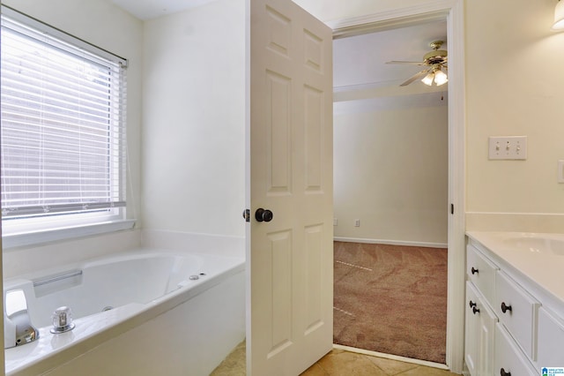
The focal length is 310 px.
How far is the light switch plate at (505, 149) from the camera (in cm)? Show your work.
Edges: (488, 147), (526, 148)
Real size ≈ 20.9 cm
Apparent size = √((526 - 488)² + (148 - 147)²) = 38 px
Depth = focal length × real size / apparent size = 310 × 20.9 / 38 = 170.5 cm
